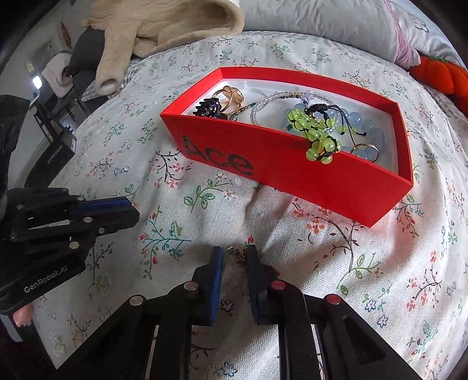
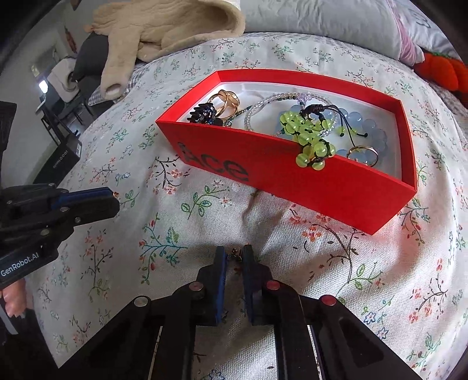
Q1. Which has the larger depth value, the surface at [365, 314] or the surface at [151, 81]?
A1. surface at [151, 81]

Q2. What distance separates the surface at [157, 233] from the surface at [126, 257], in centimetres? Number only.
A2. 3.8

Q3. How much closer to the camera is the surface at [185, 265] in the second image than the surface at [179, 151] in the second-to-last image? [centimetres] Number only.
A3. 5.3

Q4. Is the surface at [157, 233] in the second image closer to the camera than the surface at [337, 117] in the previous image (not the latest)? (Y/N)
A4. N

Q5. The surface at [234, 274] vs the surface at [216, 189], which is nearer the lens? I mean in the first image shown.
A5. surface at [234, 274]

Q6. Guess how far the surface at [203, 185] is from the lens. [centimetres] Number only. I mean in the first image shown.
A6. 14.6

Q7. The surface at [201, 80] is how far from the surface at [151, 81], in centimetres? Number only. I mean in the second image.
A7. 26.1

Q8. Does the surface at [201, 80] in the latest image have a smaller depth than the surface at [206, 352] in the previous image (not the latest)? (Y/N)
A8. N

